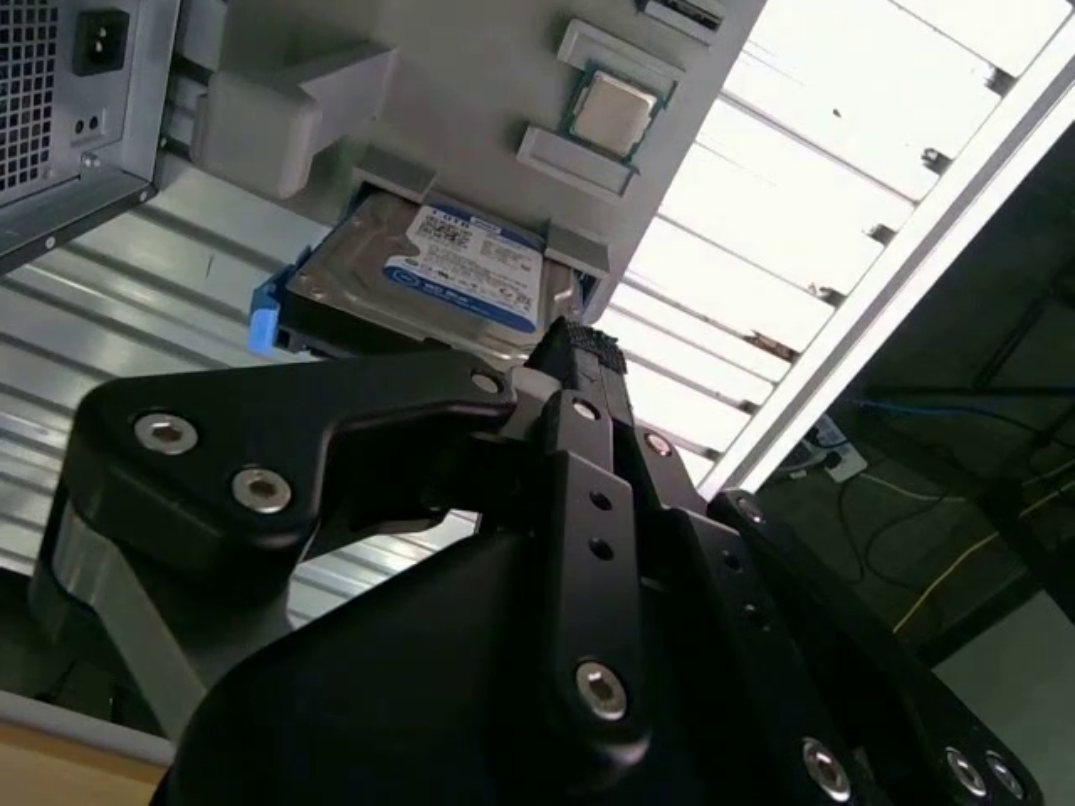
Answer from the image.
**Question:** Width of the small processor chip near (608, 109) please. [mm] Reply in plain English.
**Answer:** It's about 32 millimetres across.

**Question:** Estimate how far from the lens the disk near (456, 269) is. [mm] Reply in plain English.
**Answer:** Maybe 262 millimetres.

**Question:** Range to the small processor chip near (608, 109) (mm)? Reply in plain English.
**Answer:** 300 millimetres.

